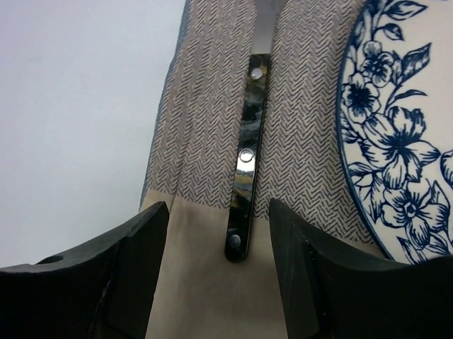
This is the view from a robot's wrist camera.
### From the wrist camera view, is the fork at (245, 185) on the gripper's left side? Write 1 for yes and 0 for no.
0

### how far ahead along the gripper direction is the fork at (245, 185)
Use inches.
0.3 inches

